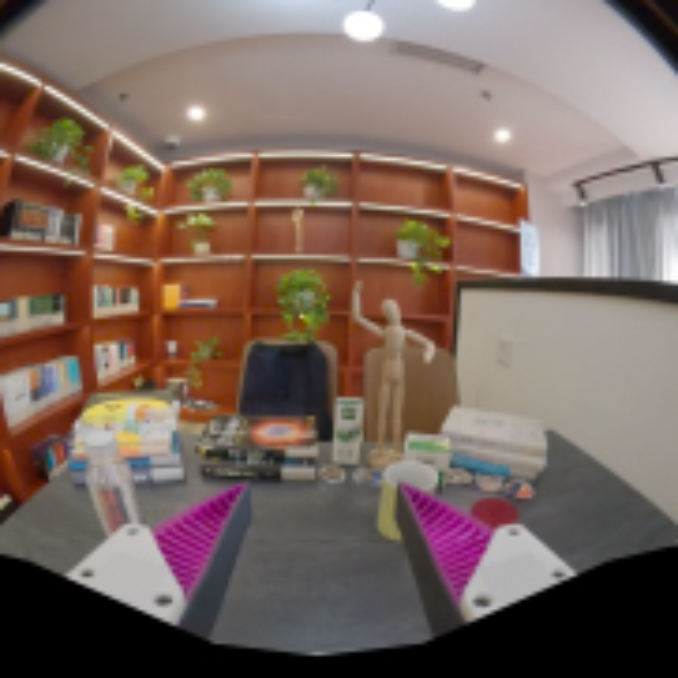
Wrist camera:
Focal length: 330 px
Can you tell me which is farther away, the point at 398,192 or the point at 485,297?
That would be the point at 398,192.

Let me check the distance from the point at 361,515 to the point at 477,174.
About 2.80 m, straight-line.

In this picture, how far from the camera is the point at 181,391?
Roughly 2.69 m.

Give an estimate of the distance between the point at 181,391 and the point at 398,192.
About 2.59 m, straight-line.

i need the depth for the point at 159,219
2.32 m from the camera.

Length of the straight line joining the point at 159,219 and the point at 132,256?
Best guess: 0.48 m.

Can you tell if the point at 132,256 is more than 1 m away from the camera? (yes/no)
Yes

